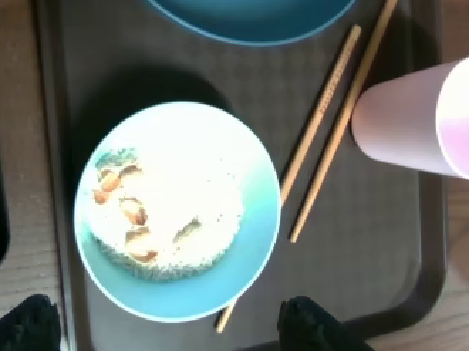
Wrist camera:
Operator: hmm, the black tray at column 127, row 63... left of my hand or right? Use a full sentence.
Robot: The lateral correction needed for the black tray at column 127, row 63 is to the left.
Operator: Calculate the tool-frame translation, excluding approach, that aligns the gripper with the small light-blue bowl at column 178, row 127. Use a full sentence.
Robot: To line the gripper up with the small light-blue bowl at column 178, row 127 in its own frame, it should move 0.7 centimetres right and 2.9 centimetres down.
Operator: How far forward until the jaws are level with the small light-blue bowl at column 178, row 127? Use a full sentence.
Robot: The approach-axis offset between the TCP and the small light-blue bowl at column 178, row 127 is 17.7 centimetres.
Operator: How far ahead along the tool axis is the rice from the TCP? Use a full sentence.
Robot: For the fingertips to be even with the rice, the arm must advance 16.8 centimetres.
